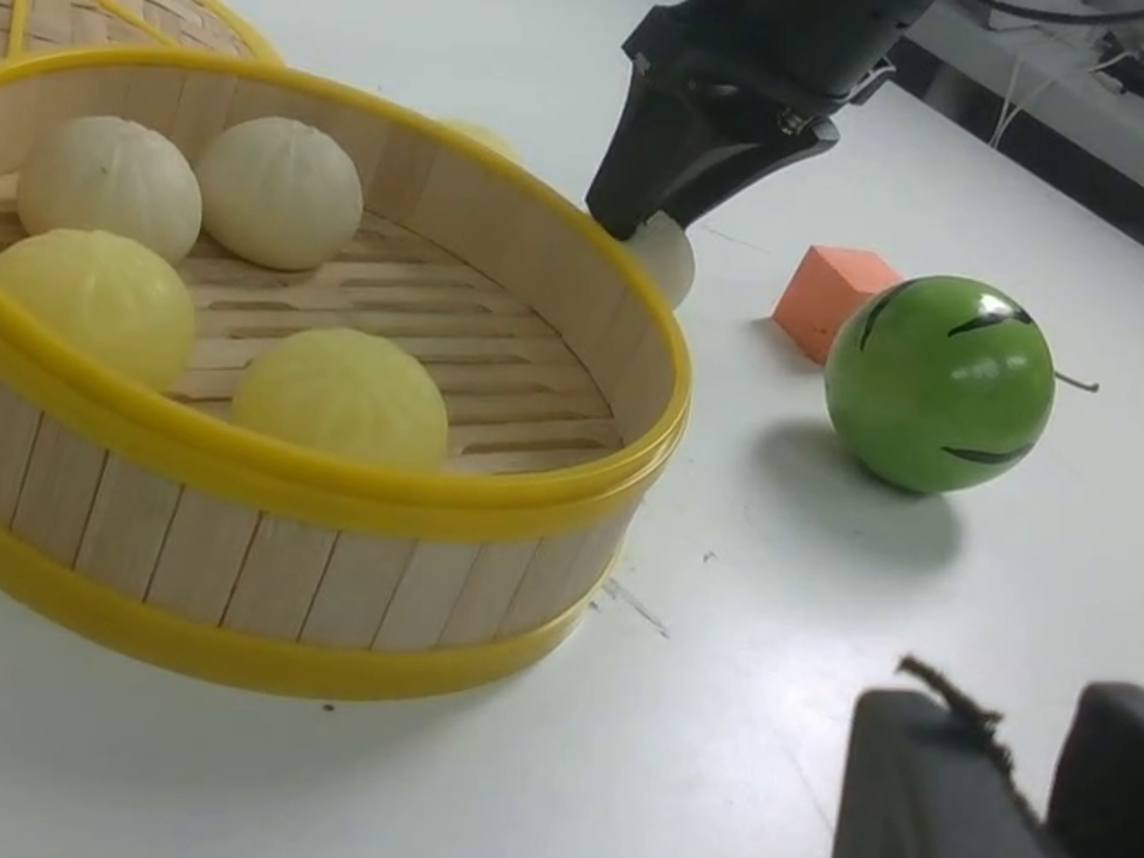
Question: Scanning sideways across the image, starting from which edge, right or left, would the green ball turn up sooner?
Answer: right

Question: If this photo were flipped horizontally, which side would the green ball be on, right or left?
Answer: left

